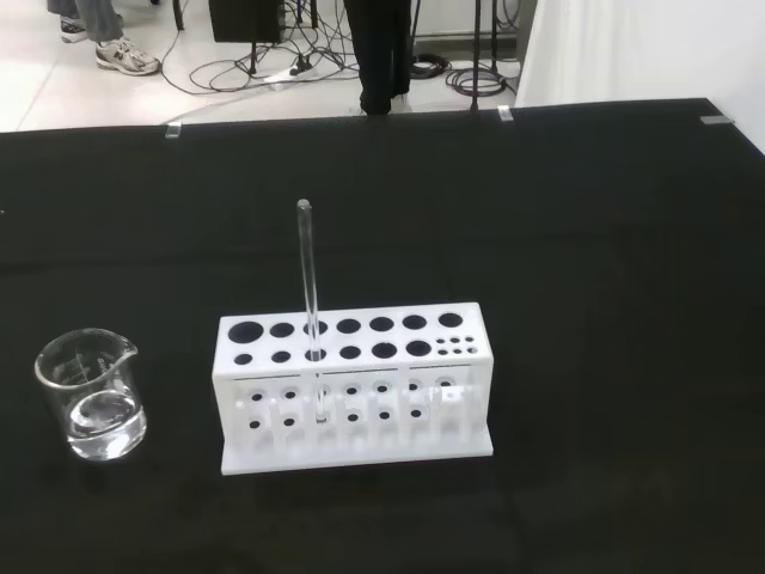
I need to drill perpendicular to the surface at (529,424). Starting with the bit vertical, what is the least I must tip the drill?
0 degrees.
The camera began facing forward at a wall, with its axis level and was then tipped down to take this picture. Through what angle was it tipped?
40 degrees.
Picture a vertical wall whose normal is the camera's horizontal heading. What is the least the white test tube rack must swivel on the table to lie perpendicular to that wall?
86 degrees.
